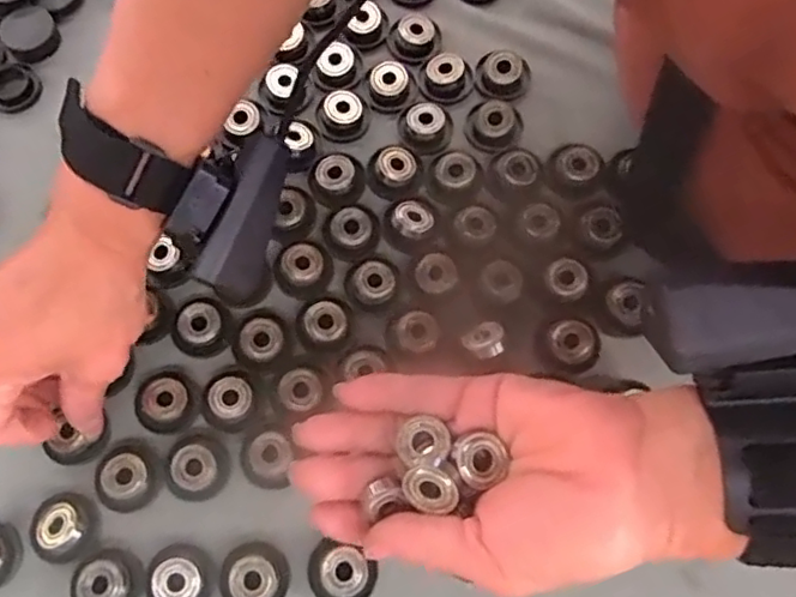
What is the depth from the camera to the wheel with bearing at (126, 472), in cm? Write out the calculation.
Edge pixels: (126, 440), (126, 512)
Physical size across the line of sight ≈ 3.5 cm
Size in the image = 512 - 440 = 72 px
Focal length ≈ 700 px
Distance = focal length × physical size / size in the image = 700 × 3.5 / 72 = 34.0 cm
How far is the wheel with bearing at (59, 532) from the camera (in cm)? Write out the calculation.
Edge pixels: (64, 492), (64, 562)
Physical size across the line of sight ≈ 3.4 cm
Size in the image = 562 - 492 = 70 px
Distance = focal length × physical size / size in the image = 700 × 3.4 / 70 = 34.0 cm
